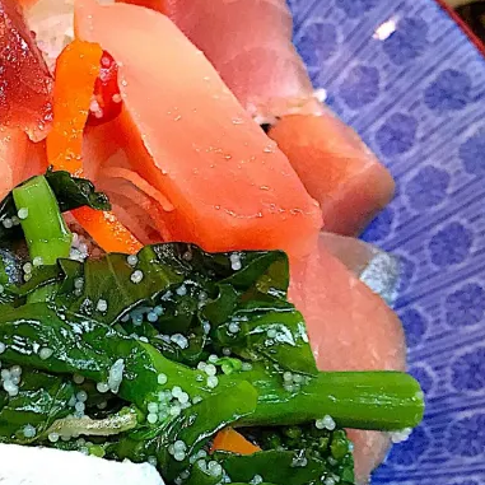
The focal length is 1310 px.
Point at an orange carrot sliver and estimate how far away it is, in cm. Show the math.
Pixel: (73, 138)
Edges: (65, 49), (108, 252)
Span in pixels = sqrt((108 - 65)^2 + (252 - 49)^2) = 208 px
Physical span ≈ 3.5 cm
Depth = focal length * physical span / span in pixels = 1310 * 3.5 / 208 = 22.0 cm
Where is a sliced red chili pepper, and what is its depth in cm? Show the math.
Pixel: (106, 92)
Edges: (102, 122), (110, 55)
Span in pixels = sqrt((110 - 102)^2 + (122 - 55)^2) = 67 px
Physical span ≈ 1.2 cm
Depth = focal length * physical span / span in pixels = 1310 * 1.2 / 67 = 23.5 cm
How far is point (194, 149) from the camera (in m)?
0.22
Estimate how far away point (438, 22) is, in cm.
24.9
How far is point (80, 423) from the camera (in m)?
0.18
